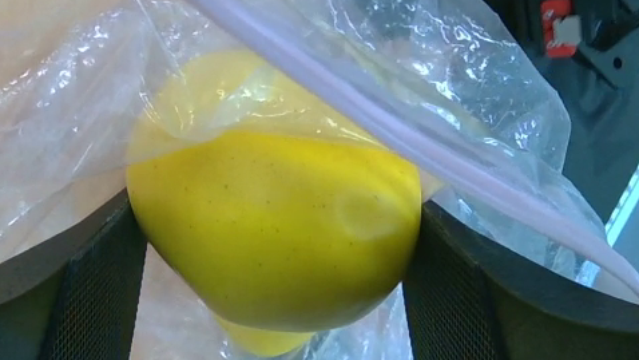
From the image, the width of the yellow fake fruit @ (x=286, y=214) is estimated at 2.7 in.
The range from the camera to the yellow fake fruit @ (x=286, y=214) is 4.2 in.
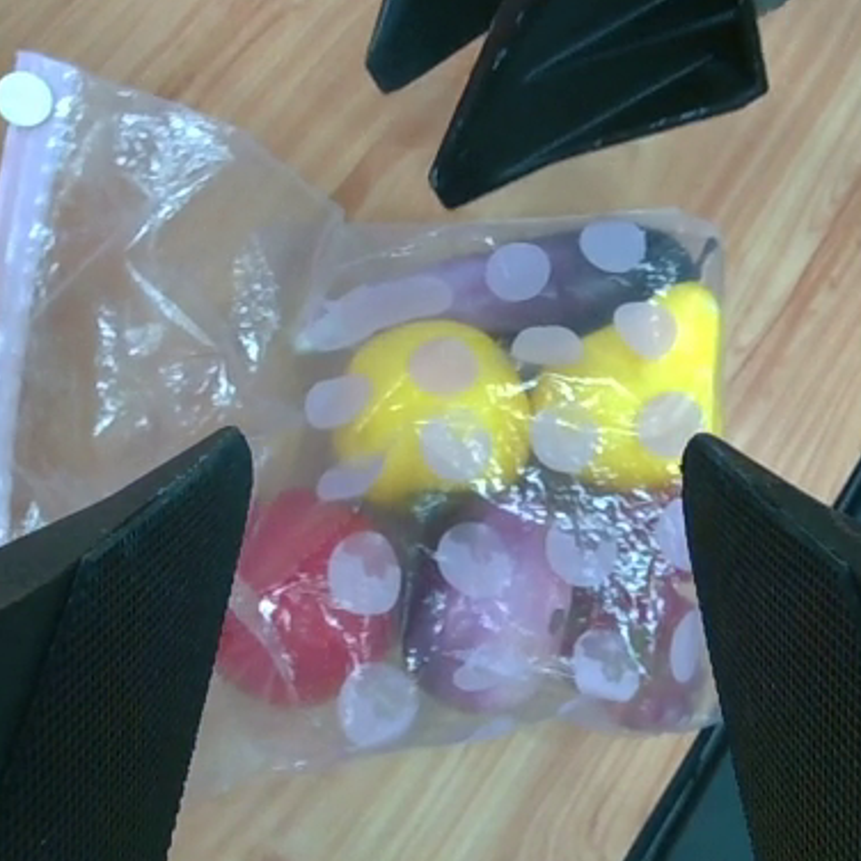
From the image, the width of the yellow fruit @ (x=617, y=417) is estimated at 2.8 in.
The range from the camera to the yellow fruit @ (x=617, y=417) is 12.9 in.
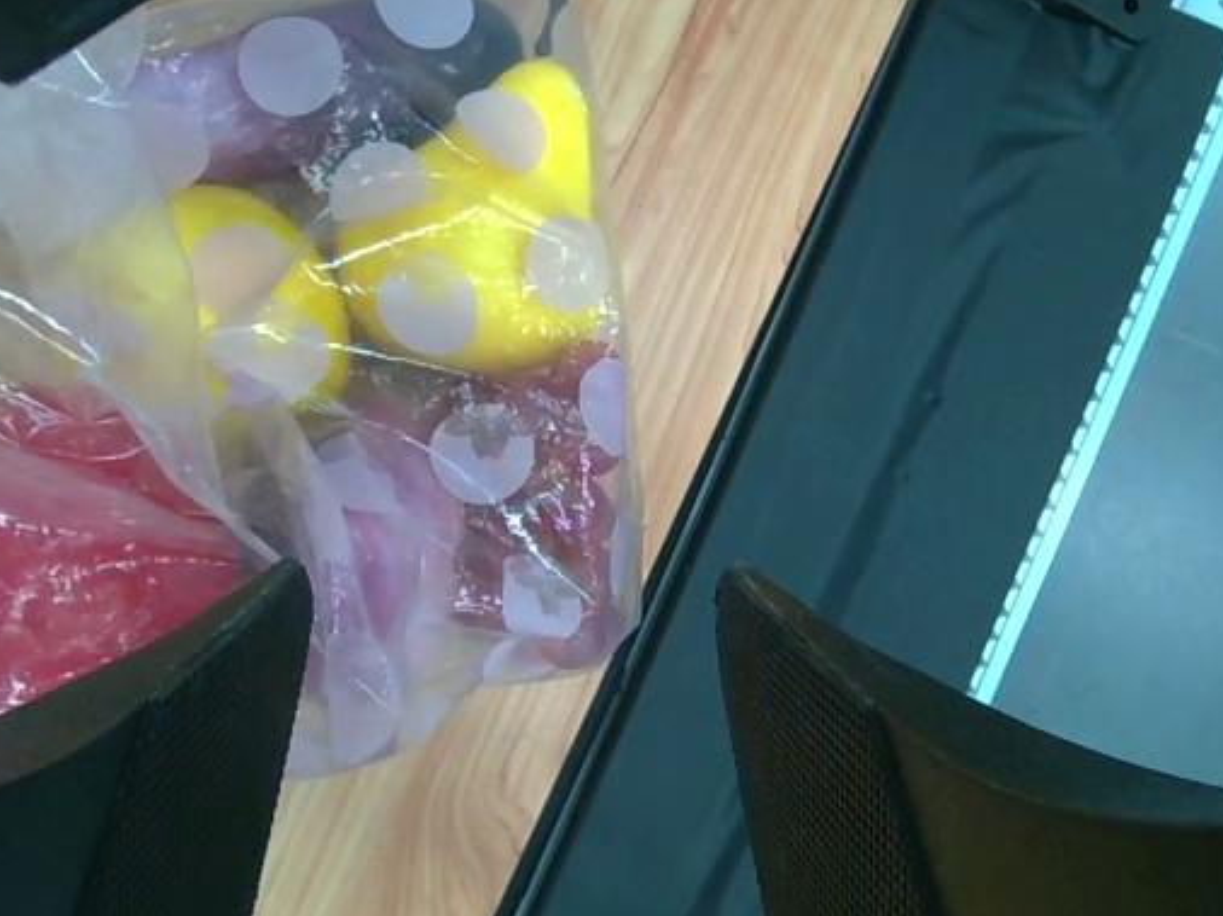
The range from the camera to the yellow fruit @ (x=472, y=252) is 9.3 in.
